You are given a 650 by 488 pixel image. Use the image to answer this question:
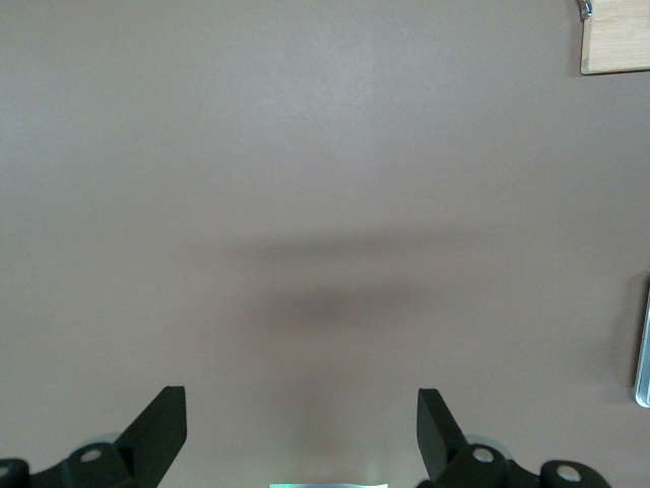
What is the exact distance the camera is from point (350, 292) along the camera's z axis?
1.844 feet

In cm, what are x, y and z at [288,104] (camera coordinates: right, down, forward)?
(-5.0, -18.4, 50.3)

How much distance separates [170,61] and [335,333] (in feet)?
1.404

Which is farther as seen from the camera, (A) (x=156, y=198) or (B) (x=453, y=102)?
(A) (x=156, y=198)

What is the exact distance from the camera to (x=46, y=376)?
619 mm

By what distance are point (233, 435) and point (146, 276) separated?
29.0 cm

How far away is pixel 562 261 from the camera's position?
539 millimetres

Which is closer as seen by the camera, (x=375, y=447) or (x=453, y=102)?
(x=453, y=102)

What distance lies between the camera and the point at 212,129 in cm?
51.4

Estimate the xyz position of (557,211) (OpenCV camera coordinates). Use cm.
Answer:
(30.6, -4.9, 52.3)

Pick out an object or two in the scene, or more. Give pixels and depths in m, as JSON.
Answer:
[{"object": "wooden cutting board", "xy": [615, 41], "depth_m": 0.467}]

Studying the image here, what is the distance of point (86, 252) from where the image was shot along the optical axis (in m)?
0.564

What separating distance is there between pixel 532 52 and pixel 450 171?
170 mm

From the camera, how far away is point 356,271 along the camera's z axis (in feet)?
1.817

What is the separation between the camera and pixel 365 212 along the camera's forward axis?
0.533 m

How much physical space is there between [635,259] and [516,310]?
0.559ft

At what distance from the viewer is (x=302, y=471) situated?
2.108 ft

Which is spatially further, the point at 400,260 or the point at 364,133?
the point at 400,260
